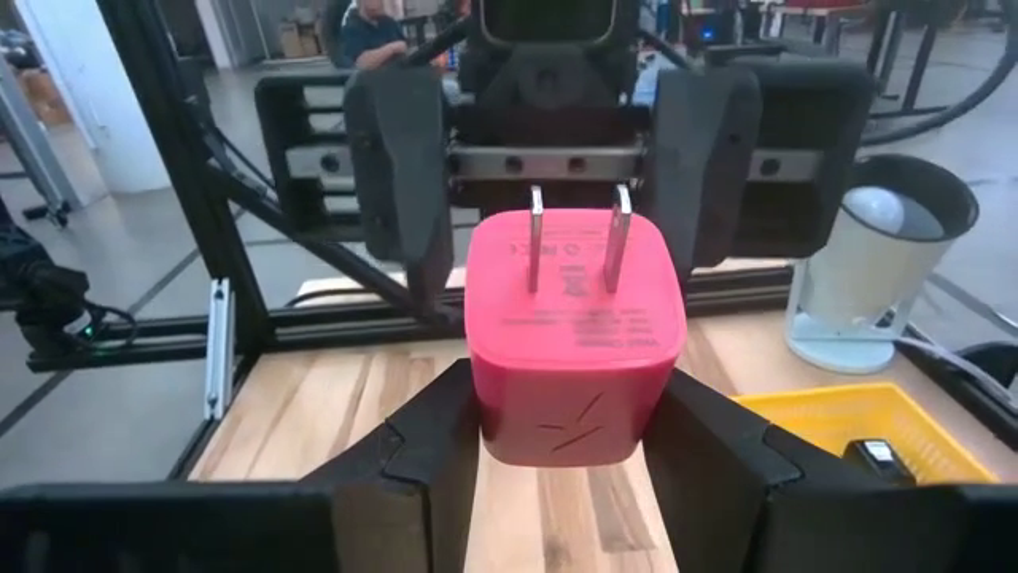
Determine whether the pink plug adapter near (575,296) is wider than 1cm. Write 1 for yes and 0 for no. 1
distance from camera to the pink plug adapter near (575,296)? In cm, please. 8.1
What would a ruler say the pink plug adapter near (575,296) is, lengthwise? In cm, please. 5.0
